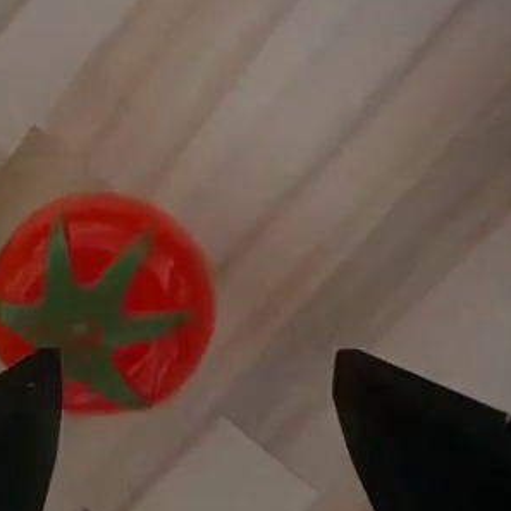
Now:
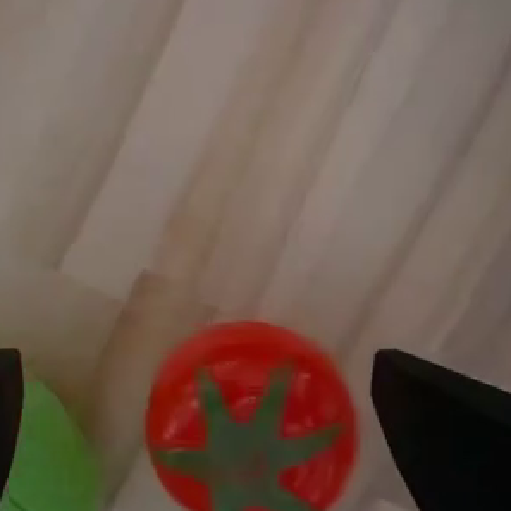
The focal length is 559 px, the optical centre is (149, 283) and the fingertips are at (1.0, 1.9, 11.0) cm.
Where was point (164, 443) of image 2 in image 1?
[3, 296]
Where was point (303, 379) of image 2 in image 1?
[164, 262]
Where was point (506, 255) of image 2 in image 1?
[409, 203]
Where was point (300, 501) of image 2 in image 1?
[129, 388]
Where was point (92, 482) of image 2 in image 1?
out of view
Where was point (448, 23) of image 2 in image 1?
out of view
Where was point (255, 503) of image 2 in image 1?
[81, 378]
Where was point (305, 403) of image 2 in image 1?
[157, 283]
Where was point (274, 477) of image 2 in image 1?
[106, 355]
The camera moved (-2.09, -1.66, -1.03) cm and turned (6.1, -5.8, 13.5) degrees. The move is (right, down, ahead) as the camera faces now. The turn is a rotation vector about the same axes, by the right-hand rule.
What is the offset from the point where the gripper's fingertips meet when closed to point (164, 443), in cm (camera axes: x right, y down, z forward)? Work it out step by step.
In image 1: (3, 296)
Lens distortion: small
With the camera's turn undone = (3, 296) rotated by (-6.1, 5.8, -13.5) degrees = (74, 382)
Disparity in x = 74 - 164 = -90 px
Pixels from centre = 74 - 149 = -75 px
Depth = (focal length * move right - pixels from centre * move ahead) / disparity = (559 * (-2.09) - (-75) * (-1.03)) / (-90) = (-1168.31 - 77.25) / (-90) = -1245.56 / (-90) = 13.8 cm
Right of the camera = (x - centre x) * depth / focal length = (164 - 149) * 13.8 / 559 = 0.4 cm
Down from the camera = (y - centre y) * depth / focal length = (443 - 283) * 13.8 / 559 = 3.9 cm
From the fingertips = (right, down, depth) - fingertips = (0.4, 3.9, 13.8) - (1.0, 1.9, 11.0) = (-0.6, 2.0, 2.8) cm
Between the fingers? no
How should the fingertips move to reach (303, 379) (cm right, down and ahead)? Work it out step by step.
In image 1: (164, 262)
Lens distortion: small
With the camera's turn undone = (164, 262) rotated by (-6.1, 5.8, -13.5) degrees = (222, 312)
Disparity in x = 222 - 303 = -81 px
Pixels from centre = 222 - 149 = 73 px
Depth = (focal length * move right - pixels from centre * move ahead) / disparity = (559 * (-2.09) - 73 * (-1.03)) / (-81) = (-1168.31 - (-75.19)) / (-81) = -1093.12 / (-81) = 13.5 cm
Right of the camera = (x - centre x) * depth / focal length = (303 - 149) * 13.5 / 559 = 3.7 cm
Down from the camera = (y - centre y) * depth / focal length = (379 - 283) * 13.5 / 559 = 2.3 cm
From the fingertips = (right, down, depth) - fingertips = (3.7, 2.3, 13.5) - (1.0, 1.9, 11.0) = (2.7, 0.4, 2.5) cm
Between the fingers? no
